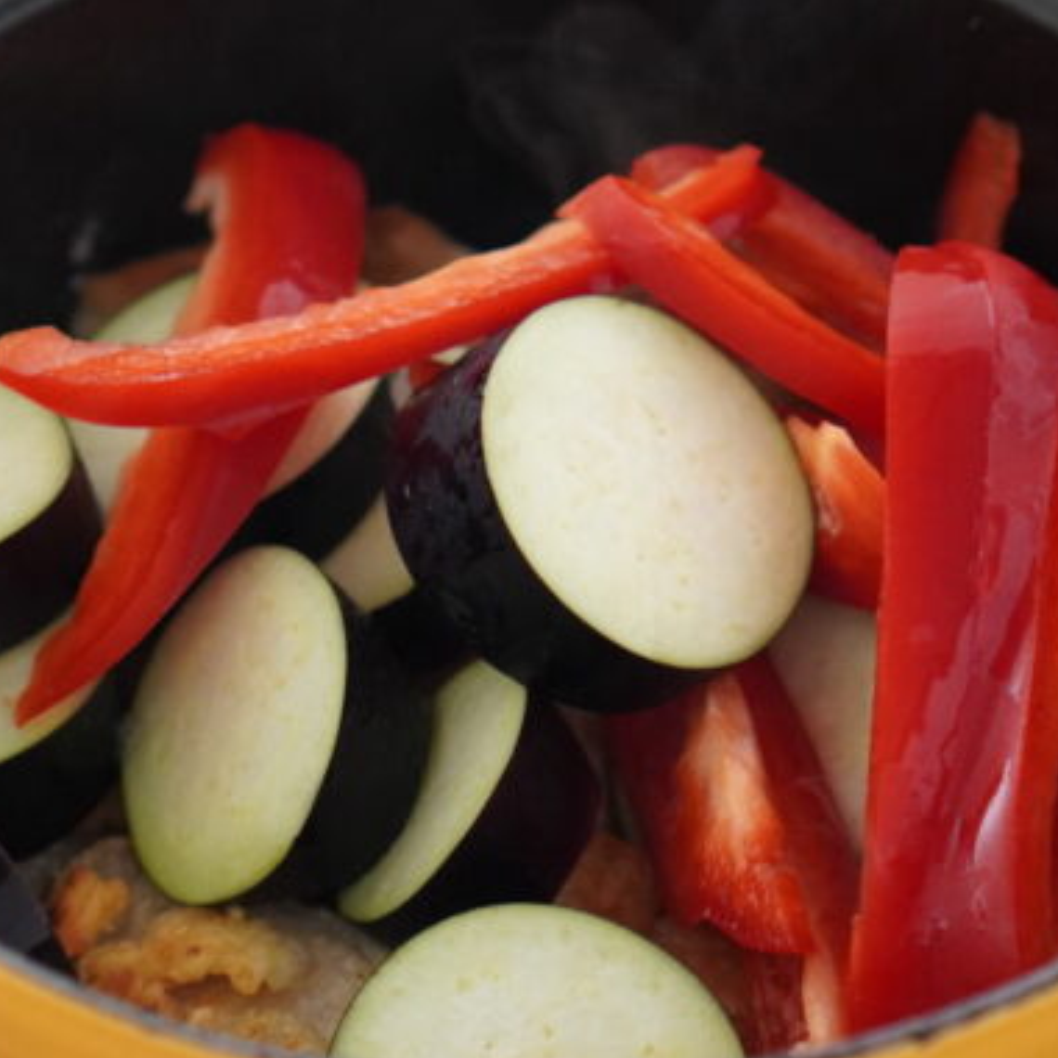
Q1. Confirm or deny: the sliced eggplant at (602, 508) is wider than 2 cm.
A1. Yes.

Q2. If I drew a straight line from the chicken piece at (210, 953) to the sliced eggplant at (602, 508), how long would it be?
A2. Approximately 7.3 cm.

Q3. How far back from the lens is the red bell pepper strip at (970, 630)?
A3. Approximately 47.1 cm.

